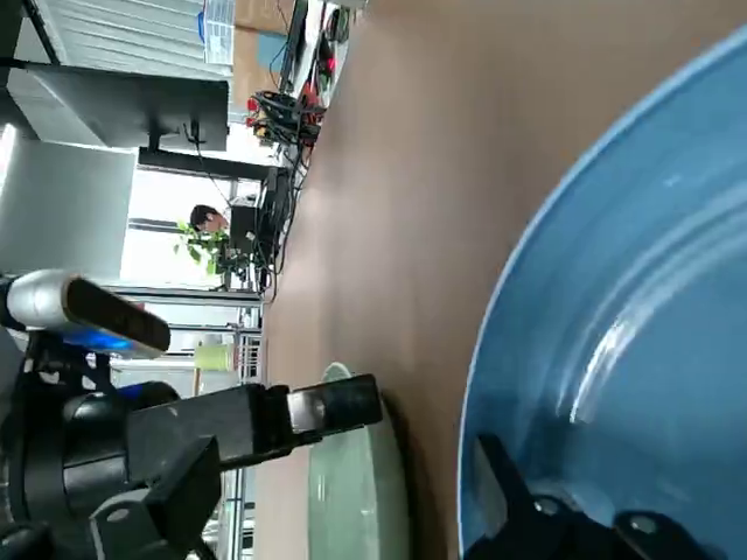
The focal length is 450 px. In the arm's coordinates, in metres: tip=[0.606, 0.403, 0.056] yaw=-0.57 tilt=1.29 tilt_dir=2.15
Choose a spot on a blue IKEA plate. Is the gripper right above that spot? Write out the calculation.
Blue IKEA plate: at (608, 376)
Where the gripper would land: (500, 436)
Offset right in the image ≈ 0.061 m
Offset up in the image ≈ 0.018 m
Image right, in the arm's axes = (cos(yaw), sin(yaw)) = (cos(-0.57), sin(-0.57)) = (0.842, -0.540)
Image up, in the arm's axes = (-sin(yaw), cos(yaw)) = (0.540, 0.842)
Move = offset right × image right + offset up × image up = 0.061 × (0.842, -0.540) + 0.018 × (0.540, 0.842) = (0.061, -0.018) m
Goal = tip + move = (0.606, 0.403) + (0.061, -0.018) = (0.667, 0.385) m
Length of the move = √(0.061² + (-0.018)²) = 0.064 m
Lined up (within 0.02 m)? 0.064 ≥ 0.02, so no
